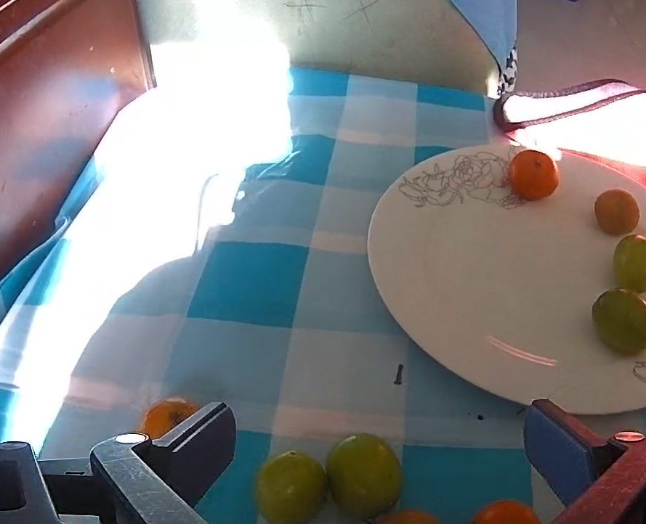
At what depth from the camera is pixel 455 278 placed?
27.6 cm

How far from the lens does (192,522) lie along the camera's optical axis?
71mm

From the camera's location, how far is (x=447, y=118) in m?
0.40

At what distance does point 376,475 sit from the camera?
0.19 meters

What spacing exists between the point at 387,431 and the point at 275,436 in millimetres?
48

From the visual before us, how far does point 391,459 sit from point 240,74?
36.1 centimetres

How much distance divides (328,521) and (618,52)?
1.50 m

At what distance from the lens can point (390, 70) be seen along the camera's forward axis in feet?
1.42

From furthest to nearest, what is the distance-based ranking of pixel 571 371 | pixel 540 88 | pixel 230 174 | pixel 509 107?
pixel 540 88, pixel 509 107, pixel 230 174, pixel 571 371

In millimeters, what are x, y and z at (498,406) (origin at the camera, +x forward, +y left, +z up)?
(227, -78, -65)

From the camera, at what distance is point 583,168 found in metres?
0.33

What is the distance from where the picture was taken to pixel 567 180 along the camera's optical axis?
12.84 inches

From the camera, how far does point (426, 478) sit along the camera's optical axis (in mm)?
207

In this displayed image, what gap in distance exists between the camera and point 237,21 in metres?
0.43

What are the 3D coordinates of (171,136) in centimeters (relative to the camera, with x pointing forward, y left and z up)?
(39.4, 11.7, 9.5)

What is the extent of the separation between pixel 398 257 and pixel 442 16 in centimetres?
22.9

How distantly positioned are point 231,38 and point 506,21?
23.1 centimetres

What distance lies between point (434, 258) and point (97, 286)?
19.0cm

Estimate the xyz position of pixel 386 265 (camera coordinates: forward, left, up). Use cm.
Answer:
(27.2, -3.2, -0.2)

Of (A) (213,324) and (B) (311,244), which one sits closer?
(A) (213,324)

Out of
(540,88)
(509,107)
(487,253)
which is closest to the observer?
(487,253)

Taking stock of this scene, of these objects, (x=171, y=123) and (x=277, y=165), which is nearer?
(x=277, y=165)

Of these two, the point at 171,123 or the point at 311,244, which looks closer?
the point at 311,244
